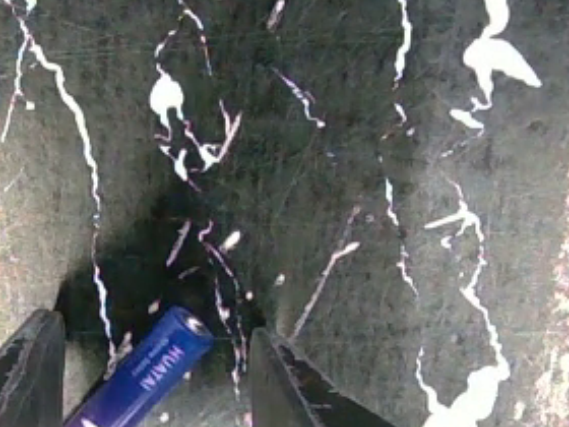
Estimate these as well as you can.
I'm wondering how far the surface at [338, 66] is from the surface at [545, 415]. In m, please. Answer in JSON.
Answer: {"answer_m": 0.078}
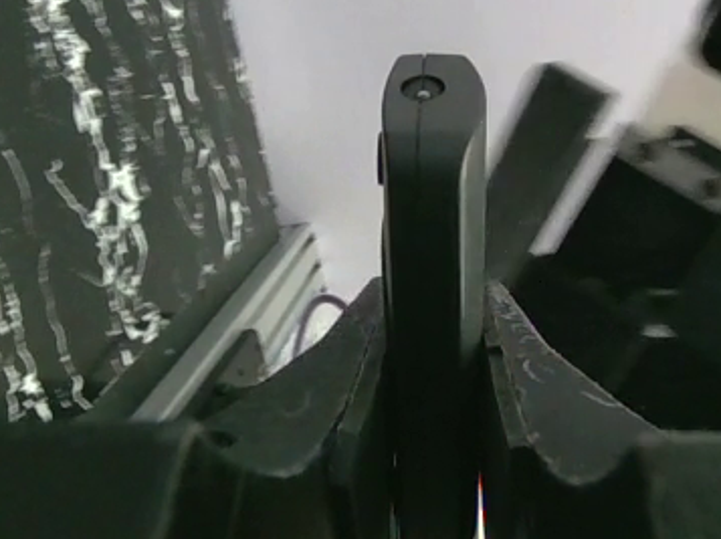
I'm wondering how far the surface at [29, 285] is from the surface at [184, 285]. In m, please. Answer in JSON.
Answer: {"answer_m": 0.159}
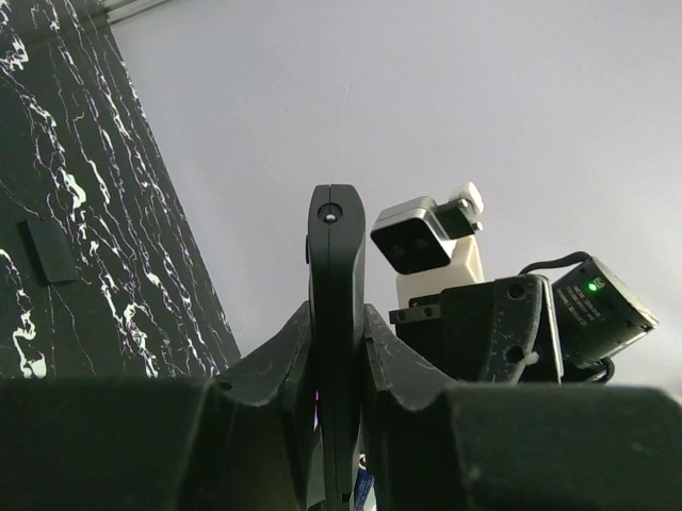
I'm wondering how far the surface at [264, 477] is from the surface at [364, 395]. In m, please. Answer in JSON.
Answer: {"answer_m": 0.047}
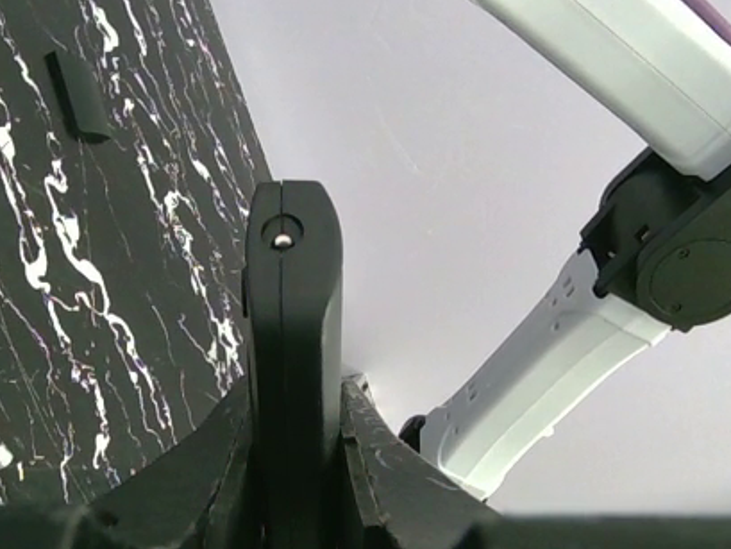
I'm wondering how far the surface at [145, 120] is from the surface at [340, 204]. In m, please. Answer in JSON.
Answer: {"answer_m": 0.344}
